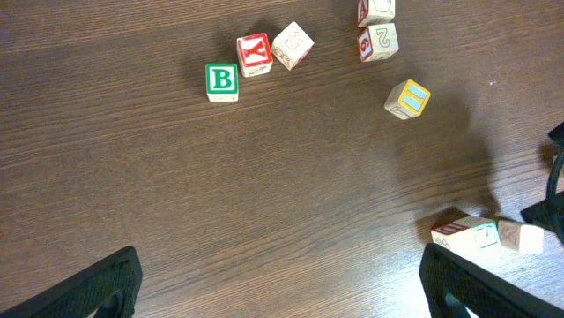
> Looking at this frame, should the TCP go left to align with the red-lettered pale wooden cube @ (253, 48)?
Yes.
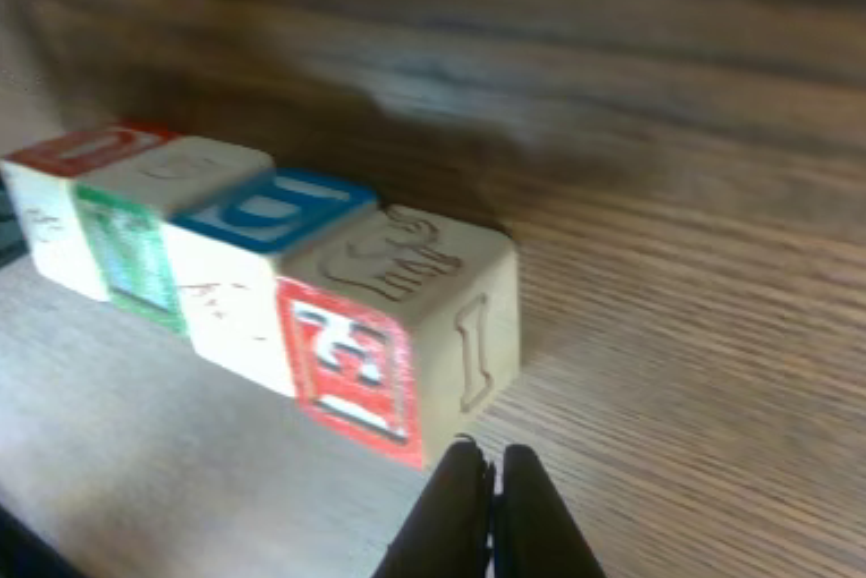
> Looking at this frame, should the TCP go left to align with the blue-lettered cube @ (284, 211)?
Yes.
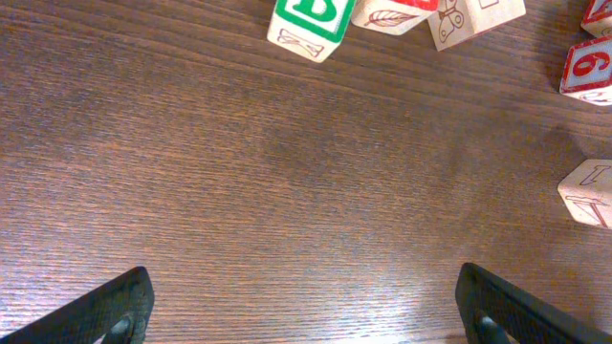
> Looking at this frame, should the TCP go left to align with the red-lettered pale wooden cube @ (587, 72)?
No.
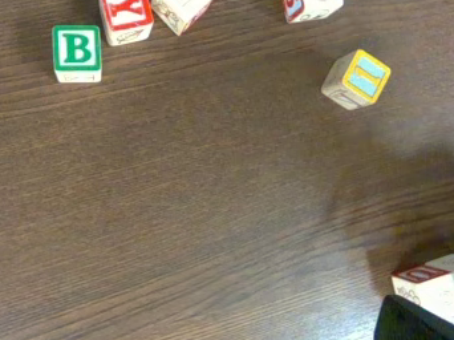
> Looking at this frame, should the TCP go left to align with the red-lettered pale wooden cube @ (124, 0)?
Yes.
